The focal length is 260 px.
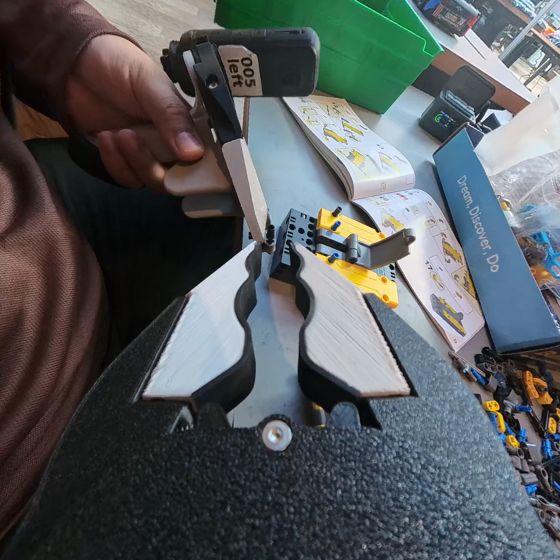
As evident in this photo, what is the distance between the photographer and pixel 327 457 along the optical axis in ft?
0.16

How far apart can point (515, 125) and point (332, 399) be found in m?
0.36

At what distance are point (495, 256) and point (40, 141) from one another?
20.43 inches

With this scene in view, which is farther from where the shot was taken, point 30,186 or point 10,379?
point 30,186

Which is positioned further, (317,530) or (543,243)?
(543,243)

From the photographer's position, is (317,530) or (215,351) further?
(215,351)

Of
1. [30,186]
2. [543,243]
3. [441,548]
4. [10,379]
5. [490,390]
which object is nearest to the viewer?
[441,548]

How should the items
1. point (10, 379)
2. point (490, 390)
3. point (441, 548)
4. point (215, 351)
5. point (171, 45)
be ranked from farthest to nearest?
point (490, 390)
point (171, 45)
point (10, 379)
point (215, 351)
point (441, 548)

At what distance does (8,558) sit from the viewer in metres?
0.04

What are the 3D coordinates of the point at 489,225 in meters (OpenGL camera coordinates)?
(0.244, 0.064, -0.298)

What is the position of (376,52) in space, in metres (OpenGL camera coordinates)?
(0.128, 0.304, -0.331)

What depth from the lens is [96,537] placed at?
0.04m

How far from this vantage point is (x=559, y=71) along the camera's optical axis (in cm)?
338.5

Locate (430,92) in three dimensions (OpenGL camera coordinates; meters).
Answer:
(0.341, 0.428, -0.571)

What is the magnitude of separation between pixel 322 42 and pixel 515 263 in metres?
0.35

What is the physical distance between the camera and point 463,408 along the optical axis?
62 mm

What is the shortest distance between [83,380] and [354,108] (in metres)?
0.47

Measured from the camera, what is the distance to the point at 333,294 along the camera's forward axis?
0.10 meters

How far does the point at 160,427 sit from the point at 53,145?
1.200 feet

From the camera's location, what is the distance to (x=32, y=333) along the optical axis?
13.4 centimetres

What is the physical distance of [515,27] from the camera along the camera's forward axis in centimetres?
227.7

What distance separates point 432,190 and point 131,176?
0.38 m

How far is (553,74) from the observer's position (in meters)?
3.39
